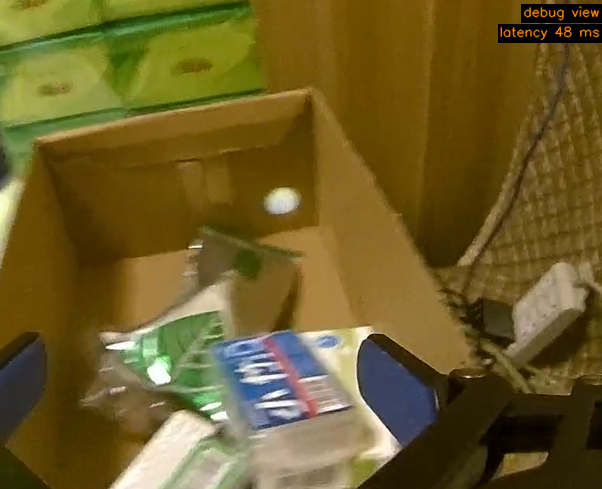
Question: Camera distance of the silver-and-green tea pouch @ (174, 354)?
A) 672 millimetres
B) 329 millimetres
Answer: B

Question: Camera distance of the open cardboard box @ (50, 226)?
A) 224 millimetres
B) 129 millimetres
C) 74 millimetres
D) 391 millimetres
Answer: D

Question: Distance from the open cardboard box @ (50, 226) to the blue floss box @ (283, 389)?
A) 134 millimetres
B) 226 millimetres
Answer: B

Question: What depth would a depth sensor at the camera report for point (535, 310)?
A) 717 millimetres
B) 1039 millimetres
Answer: A

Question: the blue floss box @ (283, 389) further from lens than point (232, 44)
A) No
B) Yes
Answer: A

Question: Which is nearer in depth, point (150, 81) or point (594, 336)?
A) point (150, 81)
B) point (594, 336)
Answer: A

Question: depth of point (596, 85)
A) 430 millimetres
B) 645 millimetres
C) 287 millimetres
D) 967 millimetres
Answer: B

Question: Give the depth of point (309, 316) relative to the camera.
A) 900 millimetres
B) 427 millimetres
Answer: B

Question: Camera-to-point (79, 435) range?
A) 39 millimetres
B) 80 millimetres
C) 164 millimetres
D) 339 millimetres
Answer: D

